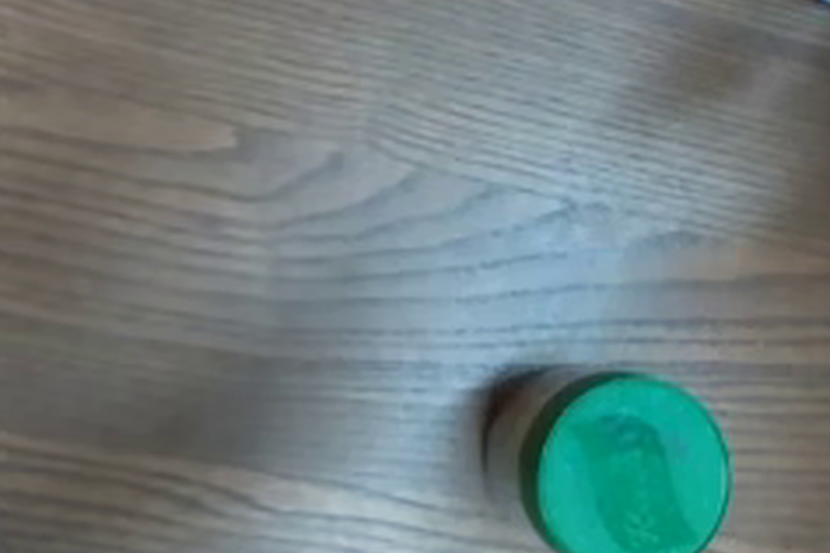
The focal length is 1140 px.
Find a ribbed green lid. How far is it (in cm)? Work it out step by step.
Location: (625, 453)
Edges: (523, 477), (730, 477)
Span in pixels = 730 - 523 = 207 px
Actual span ≈ 6.8 cm
Depth = focal length · actual span / span in pixels = 1140 · 6.8 / 207 = 37.4 cm
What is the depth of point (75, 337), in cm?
40.6
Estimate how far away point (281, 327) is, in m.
0.42
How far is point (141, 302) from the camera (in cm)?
41.3
